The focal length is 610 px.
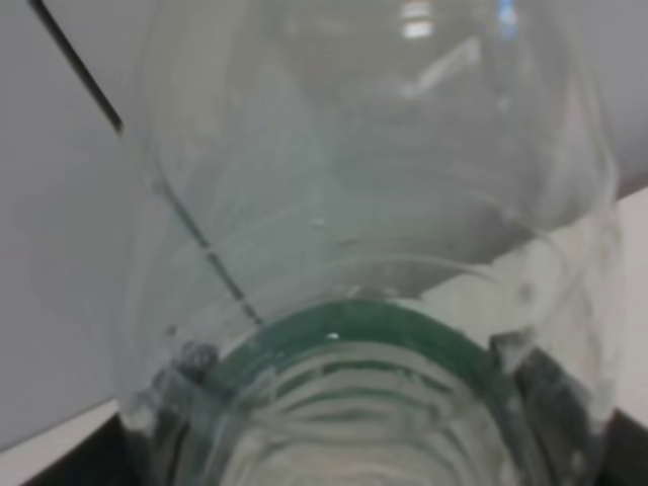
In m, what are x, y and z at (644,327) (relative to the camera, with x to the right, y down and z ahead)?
(0.109, 0.030, 0.212)

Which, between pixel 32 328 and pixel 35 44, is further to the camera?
pixel 32 328

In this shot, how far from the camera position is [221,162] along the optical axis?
10.40 inches

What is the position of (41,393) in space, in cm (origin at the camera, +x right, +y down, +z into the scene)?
(-13.5, 7.4, 29.9)

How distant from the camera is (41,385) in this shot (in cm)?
29.8

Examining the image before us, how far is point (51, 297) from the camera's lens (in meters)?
0.28

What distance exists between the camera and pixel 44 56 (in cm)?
21.1

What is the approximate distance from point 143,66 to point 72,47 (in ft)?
0.08

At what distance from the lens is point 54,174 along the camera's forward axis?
0.792 ft

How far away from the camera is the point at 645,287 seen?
0.743 ft

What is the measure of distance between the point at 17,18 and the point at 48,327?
149 mm

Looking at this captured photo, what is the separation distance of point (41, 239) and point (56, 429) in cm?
8.5

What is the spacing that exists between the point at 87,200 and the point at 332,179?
0.11 meters

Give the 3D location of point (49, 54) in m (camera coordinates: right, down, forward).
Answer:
(-0.093, -0.063, 0.211)

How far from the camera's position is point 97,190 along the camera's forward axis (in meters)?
0.25

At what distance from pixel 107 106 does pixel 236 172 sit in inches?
2.44

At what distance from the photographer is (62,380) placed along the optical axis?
29.8 cm

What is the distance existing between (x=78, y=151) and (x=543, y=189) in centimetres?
21.5

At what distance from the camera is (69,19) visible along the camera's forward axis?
0.20 m
